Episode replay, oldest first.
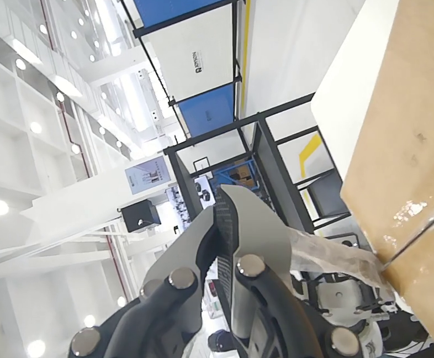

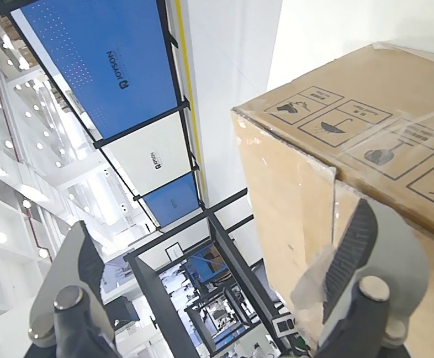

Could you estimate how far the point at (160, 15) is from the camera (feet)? The point at (160, 15) lies at roughly 7.4 ft from the camera.
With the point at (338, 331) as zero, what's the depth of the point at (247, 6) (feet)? The camera's distance to the point at (247, 6) is greater than its distance to the point at (338, 331) by 4.6 ft.
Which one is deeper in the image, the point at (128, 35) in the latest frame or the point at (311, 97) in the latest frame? Comparing how far the point at (311, 97) in the latest frame and the point at (128, 35) in the latest frame are from the camera, the farther is the point at (128, 35) in the latest frame.
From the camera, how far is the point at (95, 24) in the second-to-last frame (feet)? The camera is separated from the point at (95, 24) in the second-to-last frame by 19.1 ft.
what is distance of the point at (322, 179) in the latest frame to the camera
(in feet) Seen from the camera, the point at (322, 179) in the latest frame lies at a depth of 0.5 ft.
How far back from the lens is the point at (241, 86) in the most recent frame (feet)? The picture puts the point at (241, 86) in the most recent frame at a depth of 6.4 ft.
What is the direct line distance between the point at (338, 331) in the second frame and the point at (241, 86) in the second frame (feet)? The point at (338, 331) in the second frame and the point at (241, 86) in the second frame sit about 6.6 ft from each other.
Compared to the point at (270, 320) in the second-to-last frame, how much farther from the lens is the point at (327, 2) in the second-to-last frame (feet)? Taking the point at (270, 320) in the second-to-last frame as the reference, the point at (327, 2) in the second-to-last frame is farther away by 4.8 ft.
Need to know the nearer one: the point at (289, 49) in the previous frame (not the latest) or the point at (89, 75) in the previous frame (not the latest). Out of the point at (289, 49) in the previous frame (not the latest) and the point at (89, 75) in the previous frame (not the latest), closest to the camera is the point at (289, 49) in the previous frame (not the latest).
